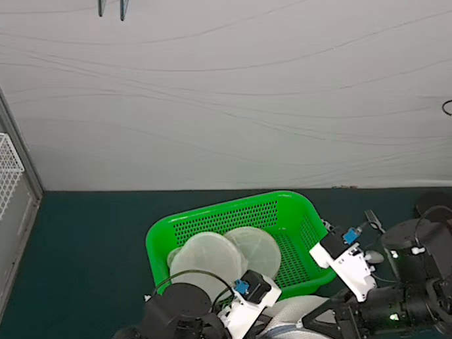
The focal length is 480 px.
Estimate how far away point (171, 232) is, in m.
1.05
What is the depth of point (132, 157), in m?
1.19
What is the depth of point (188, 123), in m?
1.11
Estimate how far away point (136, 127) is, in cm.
112.1
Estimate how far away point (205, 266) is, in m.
1.04
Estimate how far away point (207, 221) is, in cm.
108.0
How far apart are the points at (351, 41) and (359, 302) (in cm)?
62.0
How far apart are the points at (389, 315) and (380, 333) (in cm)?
4.0
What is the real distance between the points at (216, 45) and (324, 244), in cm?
56.2
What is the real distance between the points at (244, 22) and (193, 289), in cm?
61.2
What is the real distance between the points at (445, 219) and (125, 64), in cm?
81.5
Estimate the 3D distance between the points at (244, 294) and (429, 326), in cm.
21.6
